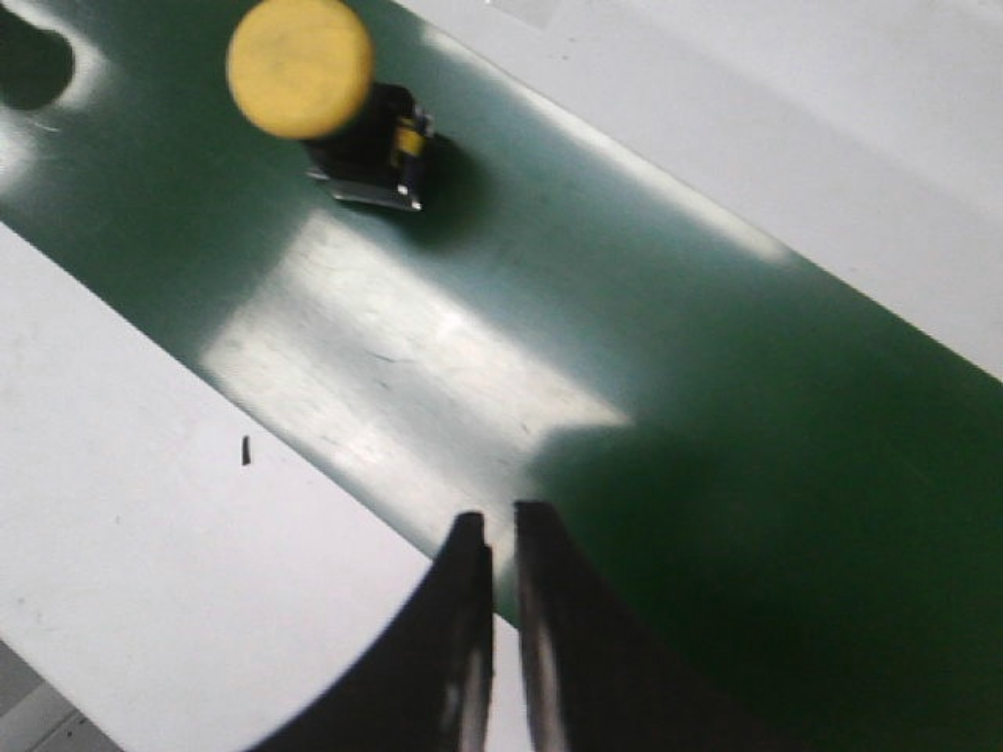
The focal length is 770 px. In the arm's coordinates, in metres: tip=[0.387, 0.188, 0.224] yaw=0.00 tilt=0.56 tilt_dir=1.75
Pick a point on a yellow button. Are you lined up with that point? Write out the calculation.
Yellow button: pixel (301, 54)
Spot straight below the gripper: (560, 537)
Error right in the picture ≈ -0.046 m
Error up in the picture ≈ 0.104 m
Picture right, in the arm's axes = (cos(yaw), sin(yaw)) = (cos(0.00), sin(0.00)) = (1.000, 0.000)
Picture up, in the arm's axes = (-sin(yaw), cos(yaw)) = (0.000, 1.000)
Move = error right · picture right + error up · picture up = -0.046 · (1.000, 0.000) + 0.104 · (0.000, 1.000) = (-0.046, 0.104) m
Target = tip + move = (0.387, 0.188) + (-0.046, 0.104) = (0.341, 0.292) m
Length of the move = √((-0.046)² + 0.104²) = 0.114 m
Lined up (within 0.02 m)? 0.114 ≥ 0.02, so no
